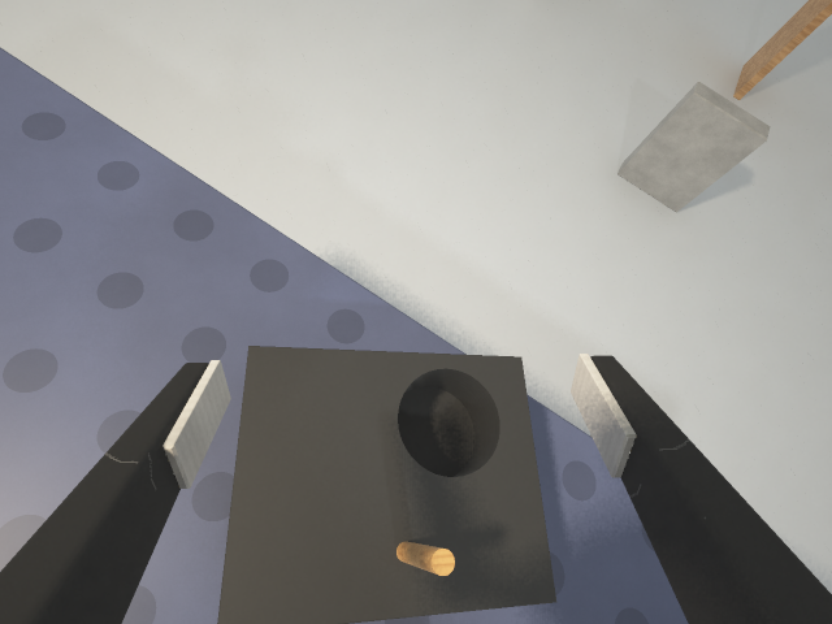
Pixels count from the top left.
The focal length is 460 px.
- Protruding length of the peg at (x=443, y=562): 57 mm
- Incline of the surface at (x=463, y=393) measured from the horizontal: 89 deg
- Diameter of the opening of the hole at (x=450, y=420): 55 mm
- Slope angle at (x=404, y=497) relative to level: 0 deg
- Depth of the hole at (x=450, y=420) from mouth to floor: 37 mm
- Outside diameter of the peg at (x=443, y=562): 8 mm
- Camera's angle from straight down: 28 deg
